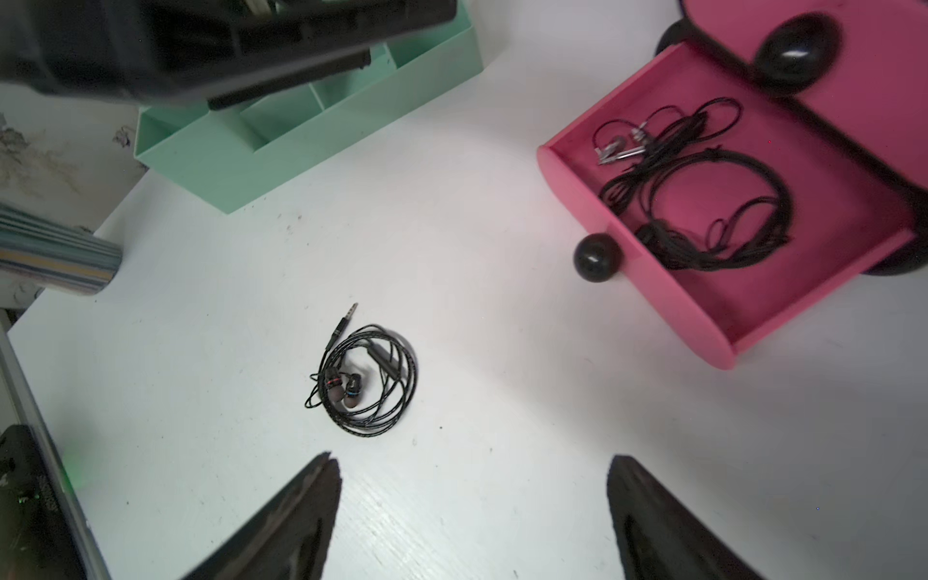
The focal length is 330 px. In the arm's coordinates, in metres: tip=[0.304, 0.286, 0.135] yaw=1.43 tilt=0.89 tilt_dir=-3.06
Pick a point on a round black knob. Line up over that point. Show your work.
Round black knob: pixel (597, 256)
Where the gripper would land: (519, 452)
Offset right in the image ≈ 0.058 m
Offset up in the image ≈ 0.108 m
Image right, in the arm's axes = (cos(yaw), sin(yaw)) = (cos(1.43), sin(1.43)) = (0.140, 0.990)
Image up, in the arm's axes = (-sin(yaw), cos(yaw)) = (-0.990, 0.140)
Move = offset right × image right + offset up × image up = 0.058 × (0.140, 0.990) + 0.108 × (-0.990, 0.140) = (-0.099, 0.073) m
New position = tip + move = (0.304, 0.286) + (-0.099, 0.073) = (0.205, 0.359) m
Distance to move = √((-0.099)² + 0.073²) = 0.123 m
Lined up before moving (within 0.02 m)? 0.123 ≥ 0.02, so no
